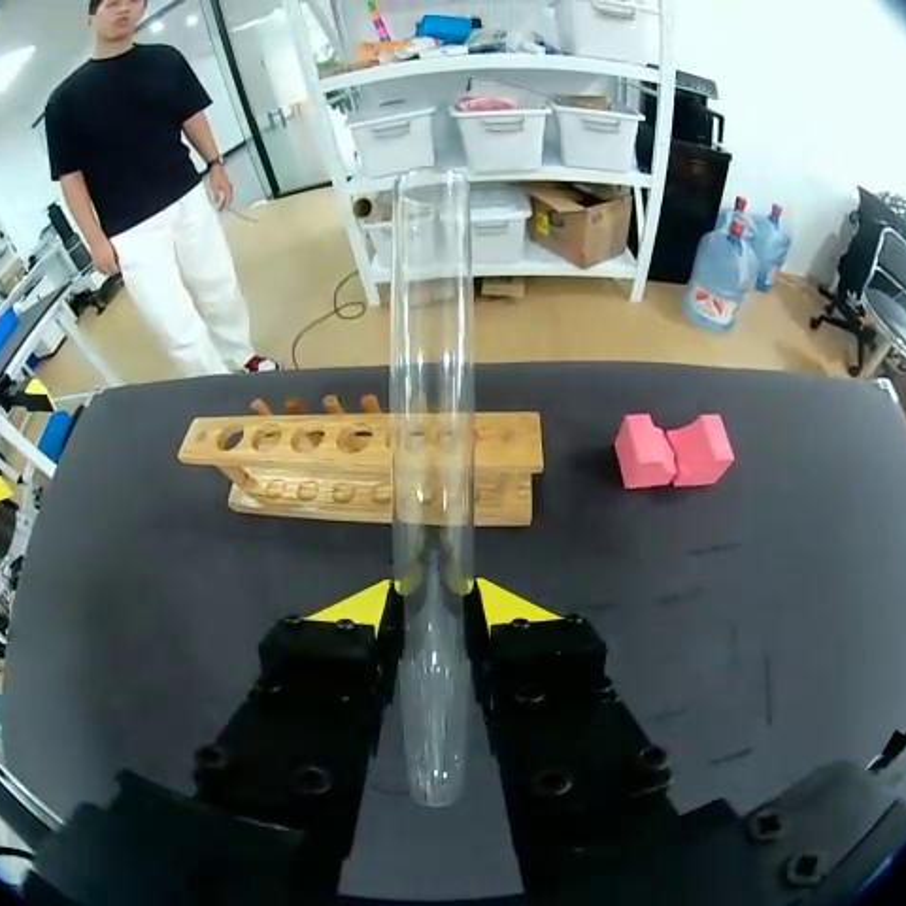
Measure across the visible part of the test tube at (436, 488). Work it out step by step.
Real size ≈ 1.8 cm
Opposite edges: (393, 488), (472, 488)
Size in the image = 472 − 393 = 79 px
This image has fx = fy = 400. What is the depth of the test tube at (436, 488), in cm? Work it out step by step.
Distance = focal length × real size ÷ size in the image = 400 × 1.8 ÷ 79 = 9.1 cm
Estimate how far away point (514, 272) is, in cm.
146.1
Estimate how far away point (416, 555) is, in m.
0.091
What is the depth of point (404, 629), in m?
0.095
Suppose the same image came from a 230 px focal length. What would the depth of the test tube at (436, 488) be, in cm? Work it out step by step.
Distance = focal length × real size ÷ size in the image = 230 × 1.8 ÷ 79 = 5.2 cm
